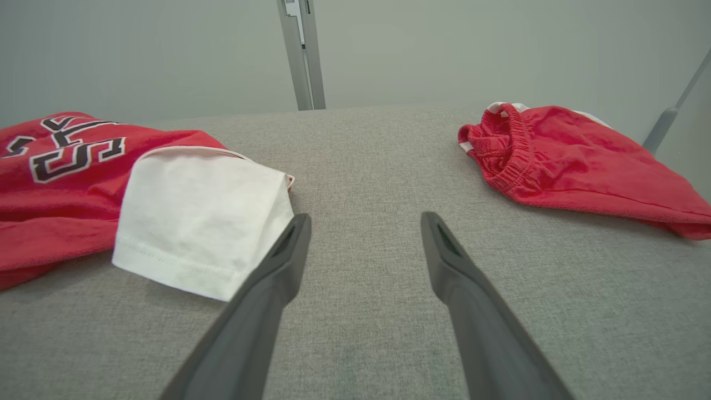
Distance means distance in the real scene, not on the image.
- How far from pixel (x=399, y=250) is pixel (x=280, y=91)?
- 0.631 m
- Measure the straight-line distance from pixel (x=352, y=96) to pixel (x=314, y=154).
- 0.471 m
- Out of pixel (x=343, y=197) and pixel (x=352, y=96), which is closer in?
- Pixel (x=343, y=197)
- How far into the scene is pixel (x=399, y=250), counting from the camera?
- 0.202 m
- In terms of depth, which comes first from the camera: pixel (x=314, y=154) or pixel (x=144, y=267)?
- Pixel (x=144, y=267)
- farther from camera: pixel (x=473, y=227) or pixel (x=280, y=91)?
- Pixel (x=280, y=91)
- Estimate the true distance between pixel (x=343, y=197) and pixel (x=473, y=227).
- 0.112 m
